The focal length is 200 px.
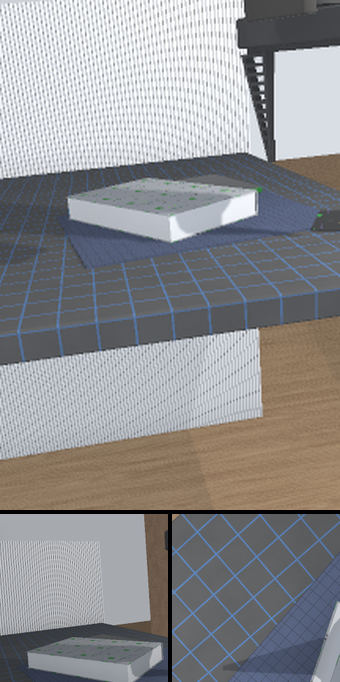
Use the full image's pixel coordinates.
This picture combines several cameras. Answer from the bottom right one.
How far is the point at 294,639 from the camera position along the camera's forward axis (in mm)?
217

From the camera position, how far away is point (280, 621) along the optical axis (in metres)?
0.21

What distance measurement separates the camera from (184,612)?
0.645 feet

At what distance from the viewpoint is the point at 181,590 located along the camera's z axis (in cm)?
19.7

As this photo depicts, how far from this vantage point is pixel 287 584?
0.724 ft
